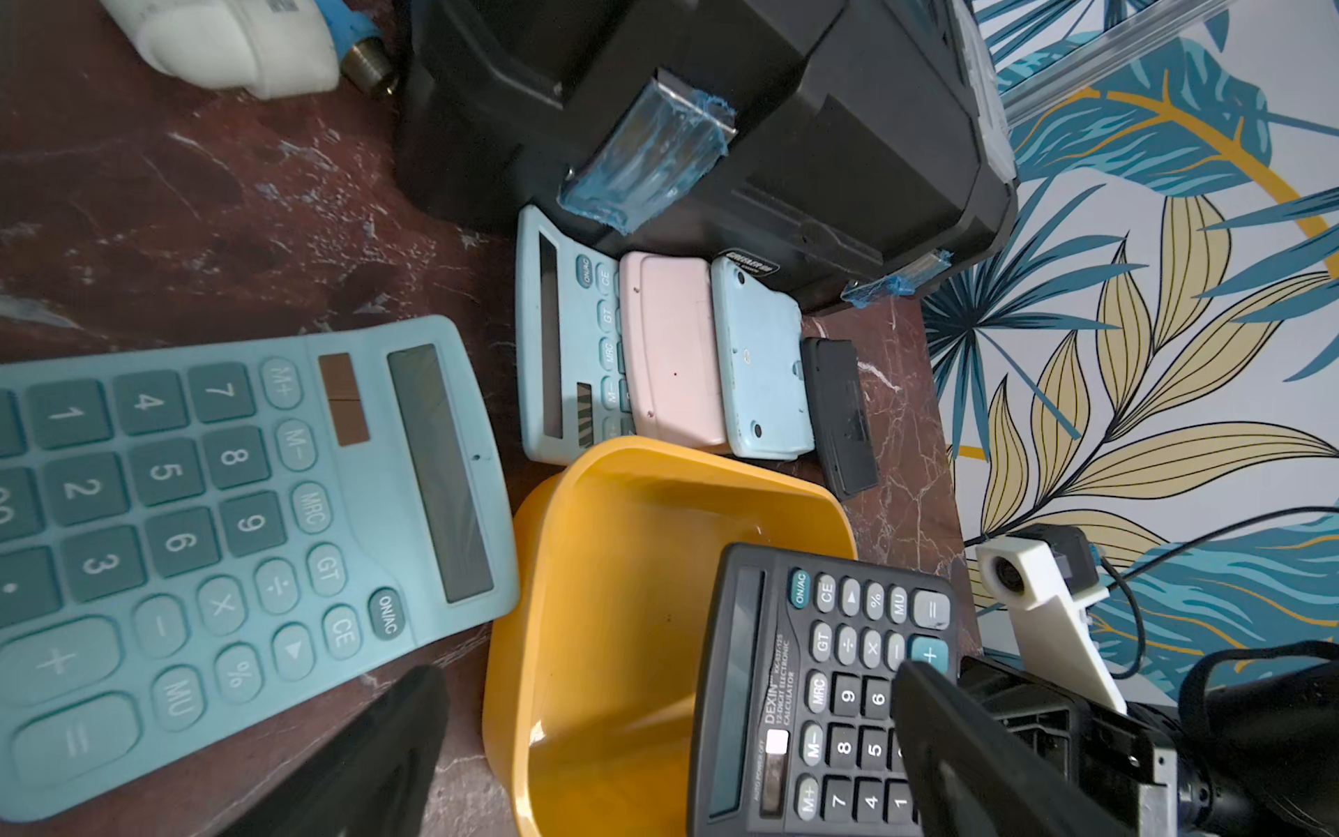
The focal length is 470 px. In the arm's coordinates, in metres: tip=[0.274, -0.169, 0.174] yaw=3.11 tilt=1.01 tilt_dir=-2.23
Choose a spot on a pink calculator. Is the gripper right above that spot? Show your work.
Pink calculator: pixel (671, 364)
Going straight down, the gripper lands at: (446, 624)
Error right in the picture ≈ 0.111 m
Error up in the picture ≈ 0.130 m
Picture right, in the arm's axes = (cos(yaw), sin(yaw)) = (cos(3.11), sin(3.11)) = (-1.000, 0.032)
Picture up, in the arm's axes = (-sin(yaw), cos(yaw)) = (-0.032, -1.000)
Move = error right * picture right + error up * picture up = 0.111 * (-1.000, 0.032) + 0.130 * (-0.032, -1.000) = (-0.115, -0.126) m
New position = tip + move = (0.274, -0.169) + (-0.115, -0.126) = (0.159, -0.295) m
Distance to move = sqrt((-0.115)^2 + (-0.126)^2) = 0.171 m
Lined up (within 0.02 m)? 0.171 >= 0.02, so no
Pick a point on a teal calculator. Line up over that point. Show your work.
Teal calculator: pixel (258, 510)
Going straight down, the gripper lands at: (446, 624)
Error right in the picture ≈ -0.064 m
Error up in the picture ≈ 0.038 m
Picture right, in the arm's axes = (cos(yaw), sin(yaw)) = (cos(3.11), sin(3.11)) = (-1.000, 0.032)
Picture up, in the arm's axes = (-sin(yaw), cos(yaw)) = (-0.032, -1.000)
Move = error right * picture right + error up * picture up = -0.064 * (-1.000, 0.032) + 0.038 * (-0.032, -1.000) = (0.063, -0.040) m
New position = tip + move = (0.274, -0.169) + (0.063, -0.040) = (0.337, -0.209) m
Distance to move = sqrt(0.063^2 + (-0.040)^2) = 0.075 m
Lined up already (within 0.02 m)? 0.075 >= 0.02, so no
